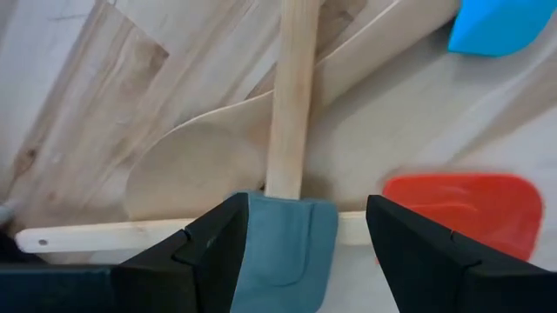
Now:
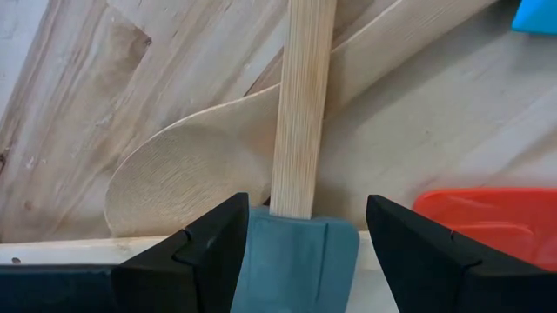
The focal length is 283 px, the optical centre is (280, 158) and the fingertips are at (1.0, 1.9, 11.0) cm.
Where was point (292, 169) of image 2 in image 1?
[283, 159]
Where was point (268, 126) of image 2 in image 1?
[264, 124]
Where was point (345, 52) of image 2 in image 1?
[325, 66]
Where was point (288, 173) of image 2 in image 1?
[280, 163]
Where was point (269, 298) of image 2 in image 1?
[263, 270]
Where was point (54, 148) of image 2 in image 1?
[80, 143]
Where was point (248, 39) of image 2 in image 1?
[248, 55]
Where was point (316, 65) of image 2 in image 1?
[302, 77]
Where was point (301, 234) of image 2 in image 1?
[291, 211]
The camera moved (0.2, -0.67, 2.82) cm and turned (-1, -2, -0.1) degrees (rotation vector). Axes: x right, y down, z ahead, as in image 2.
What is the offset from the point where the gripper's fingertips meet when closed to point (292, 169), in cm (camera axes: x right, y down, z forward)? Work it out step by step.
Same point in image 1: (283, 159)
Lens distortion: small
With the camera's turn undone = (283, 159) rotated by (1, 2, 0.1) degrees = (293, 154)
Parallax in y = 154 - 169 = -15 px
Pixels from centre = 154 - 158 = -4 px
Depth = (focal length × move down - pixels from centre × move ahead) / parallax = (283 × (-0.67) - (-4) × 2.82) / (-15) = (-189.61 - (-11.28)) / (-15) = -178.33 / (-15) = 11.9 cm
Right of the camera = (x - centre x) × depth / focal length = (292 - 280) × 11.9 / 283 = 0.5 cm
Down from the camera = (y - centre y) × depth / focal length = (169 - 158) × 11.9 / 283 = 0.5 cm
From the fingertips = (right, down, depth) - fingertips = (0.5, 0.5, 11.9) - (1.0, 1.9, 11.0) = (-0.5, -1.4, 0.9) cm
Between the fingers? maybe
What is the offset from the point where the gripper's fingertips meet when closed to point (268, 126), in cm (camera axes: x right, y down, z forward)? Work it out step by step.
Same point in image 1: (264, 124)
Lens distortion: small
With the camera's turn undone = (264, 124) rotated by (1, 2, 0.1) degrees = (274, 119)
Parallax in y = 119 - 126 = -7 px, too small to triangulate
Depth by eye ≈ 11.9 cm
Right of the camera = (x - centre x) × depth / focal length = (268 - 280) × 11.9 / 283 = -0.5 cm
Down from the camera = (y - centre y) × depth / focal length = (126 - 158) × 11.9 / 283 = -1.3 cm
From the fingertips = (right, down, depth) - fingertips = (-0.5, -1.3, 11.9) - (1.0, 1.9, 11.0) = (-1.5, -3.2, 0.9) cm
Between the fingers? no
